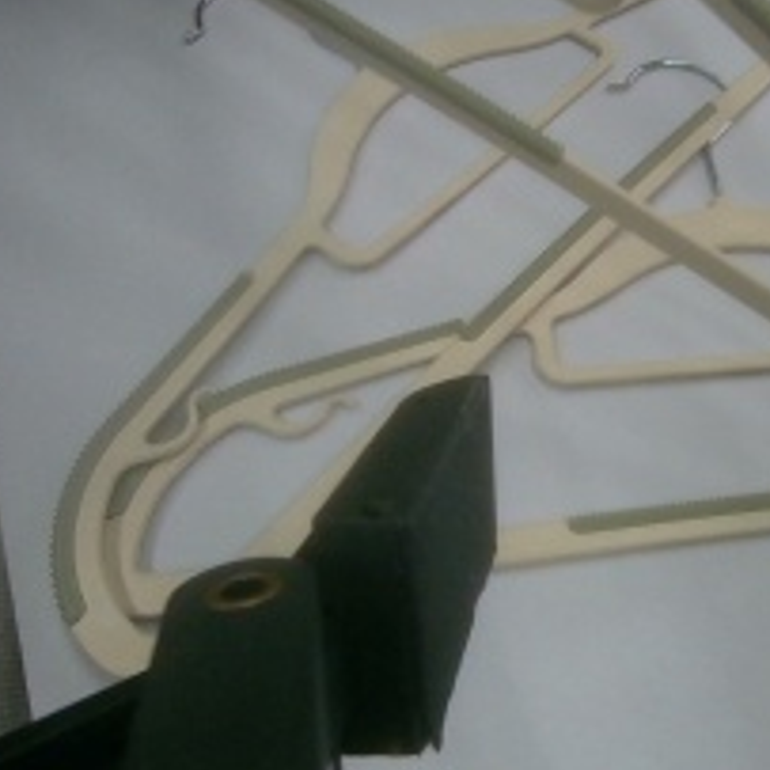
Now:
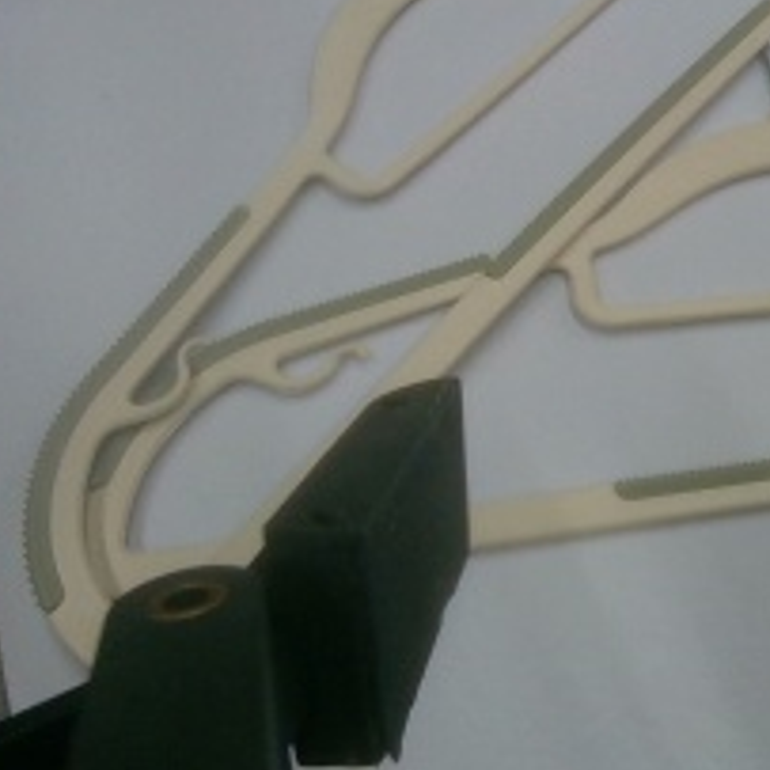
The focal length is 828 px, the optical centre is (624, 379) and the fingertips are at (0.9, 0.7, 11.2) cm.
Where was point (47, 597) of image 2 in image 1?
[71, 610]
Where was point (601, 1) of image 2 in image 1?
[566, 100]
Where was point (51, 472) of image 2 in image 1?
[77, 497]
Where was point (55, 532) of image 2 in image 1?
[78, 553]
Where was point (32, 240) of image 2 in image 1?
[56, 297]
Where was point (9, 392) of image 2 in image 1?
[32, 432]
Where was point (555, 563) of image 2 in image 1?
[515, 586]
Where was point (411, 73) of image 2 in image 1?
[398, 159]
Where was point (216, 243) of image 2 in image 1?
[224, 304]
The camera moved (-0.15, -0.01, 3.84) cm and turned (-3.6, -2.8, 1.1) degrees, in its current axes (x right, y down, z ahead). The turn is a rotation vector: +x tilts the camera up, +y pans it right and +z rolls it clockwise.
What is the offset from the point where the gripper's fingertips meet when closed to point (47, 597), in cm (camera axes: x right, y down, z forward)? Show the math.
In image 1: (71, 610)
Lens distortion: small
Without the rotation = (71, 610) rotated by (3.6, 2.8, -1.1) degrees = (139, 558)
Parallax in x = 139 − 47 = 92 px
Pixels from centre = 139 − 624 = -485 px
Depth = (focal length × move right − pixels from centre × move ahead) / parallax = (828 × (-0.15) − (-485) × 3.84) / 92 = (-124.2 − (-1862.4)) / 92 = 1738.2 / 92 = 18.9 cm
Right of the camera = (x − centre x) × depth / focal length = (47 − 624) × 18.9 / 828 = -13.2 cm
Down from the camera = (y − centre y) × depth / focal length = (597 − 379) × 18.9 / 828 = 5.0 cm
From the fingertips = (right, down, depth) − fingertips = (-13.2, 5.0, 18.9) − (0.9, 0.7, 11.2) = (-14.1, 4.3, 7.7) cm
Is that point where the fingertips would close? no
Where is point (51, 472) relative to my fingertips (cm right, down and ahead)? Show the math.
In image 1: (77, 497)
Lens distortion: small
Without the rotation = (77, 497) rotated by (3.6, 2.8, -1.1) degrees = (139, 451)
Parallax in x = 139 − 51 = 88 px
Pixels from centre = 139 − 624 = -485 px
Depth = (focal length × move right − pixels from centre × move ahead) / parallax = (828 × (-0.15) − (-485) × 3.84) / 88 = (-124.2 − (-1862.4)) / 88 = 1738.2 / 88 = 19.8 cm
Right of the camera ≈ -13.9 cm
Down from the camera ≈ 2.3 cm
From the fingertips = (right, down, depth) − fingertips = (-13.9, 2.3, 19.8) − (0.9, 0.7, 11.2) = (-14.8, 1.6, 8.6) cm
Is that point where the fingertips would close? no
